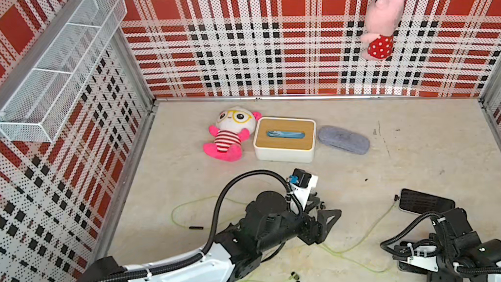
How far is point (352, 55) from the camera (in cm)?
116.2
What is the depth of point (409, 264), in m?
0.777
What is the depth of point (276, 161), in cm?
106.7
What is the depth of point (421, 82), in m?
1.247
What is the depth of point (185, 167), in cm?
107.1
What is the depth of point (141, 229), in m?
0.945
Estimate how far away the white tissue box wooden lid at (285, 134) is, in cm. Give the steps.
Physical span ≈ 18.6 cm
Edges: (254, 134), (316, 134)
Apparent span = 316 − 254 = 62 px
Focal length ≈ 360 px
Distance from the camera = focal length × physical span ÷ apparent span = 360 × 18.6 ÷ 62 = 108.0 cm
